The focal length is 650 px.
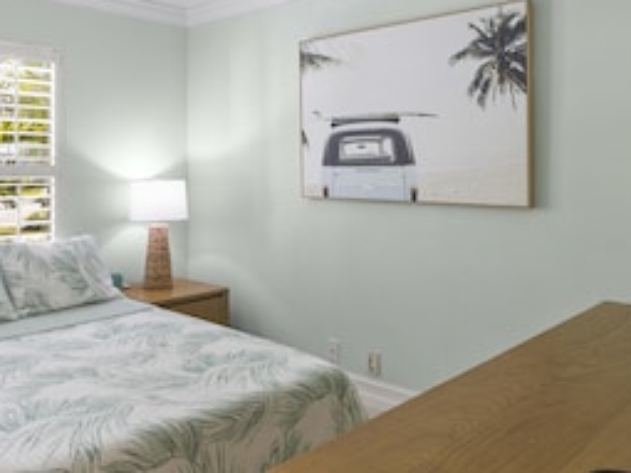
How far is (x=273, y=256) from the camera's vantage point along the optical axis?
4145 mm

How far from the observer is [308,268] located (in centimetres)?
399

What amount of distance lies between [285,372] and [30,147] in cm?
215

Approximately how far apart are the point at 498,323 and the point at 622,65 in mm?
1255

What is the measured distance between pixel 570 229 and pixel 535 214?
152mm

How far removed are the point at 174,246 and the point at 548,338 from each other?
309 centimetres

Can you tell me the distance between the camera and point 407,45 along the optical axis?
345cm

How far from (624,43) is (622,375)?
1.86m

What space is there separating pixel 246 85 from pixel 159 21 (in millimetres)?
794

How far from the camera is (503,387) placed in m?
1.46

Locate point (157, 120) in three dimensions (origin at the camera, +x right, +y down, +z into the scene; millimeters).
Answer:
(-1109, -807, 4286)

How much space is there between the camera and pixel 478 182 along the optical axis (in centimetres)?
332

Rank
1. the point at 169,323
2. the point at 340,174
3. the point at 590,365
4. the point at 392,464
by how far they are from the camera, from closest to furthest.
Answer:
the point at 392,464 → the point at 590,365 → the point at 169,323 → the point at 340,174

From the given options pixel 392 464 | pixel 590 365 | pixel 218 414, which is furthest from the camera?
pixel 218 414

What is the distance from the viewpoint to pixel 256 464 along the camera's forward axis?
2.29 meters

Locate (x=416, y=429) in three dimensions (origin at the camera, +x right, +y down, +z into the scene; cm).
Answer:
(16, 33, 123)

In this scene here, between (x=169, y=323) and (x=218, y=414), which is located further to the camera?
(x=169, y=323)

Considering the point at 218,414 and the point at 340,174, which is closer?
the point at 218,414

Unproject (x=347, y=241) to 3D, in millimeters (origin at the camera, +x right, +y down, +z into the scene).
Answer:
(137, 13, 3814)

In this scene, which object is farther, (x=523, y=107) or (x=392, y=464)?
(x=523, y=107)

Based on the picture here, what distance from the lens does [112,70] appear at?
3974mm

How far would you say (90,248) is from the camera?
3.57 meters

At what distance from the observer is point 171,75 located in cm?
438
